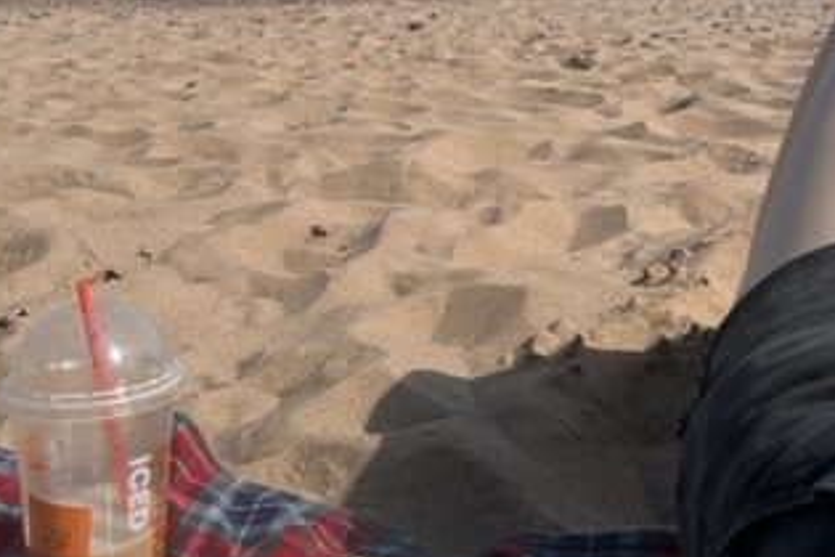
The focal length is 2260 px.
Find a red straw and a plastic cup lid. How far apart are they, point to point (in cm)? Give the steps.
Red straw: at (104, 380), depth ≈ 121.7 cm
Plastic cup lid: at (72, 367), depth ≈ 122.7 cm
Offset across the image ≈ 2.0 cm
Depth offset = 122.7 - 121.7 = 1.0 cm
Straight-line distance = sqrt(offset across the image^2 + depth offset^2) = sqrt(2.0^2 + 1.0^2) = 2.2 cm
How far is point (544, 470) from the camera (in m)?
1.570
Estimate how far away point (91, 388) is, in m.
1.214
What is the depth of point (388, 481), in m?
1.550
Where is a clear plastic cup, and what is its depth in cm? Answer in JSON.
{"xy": [94, 476], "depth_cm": 121.8}
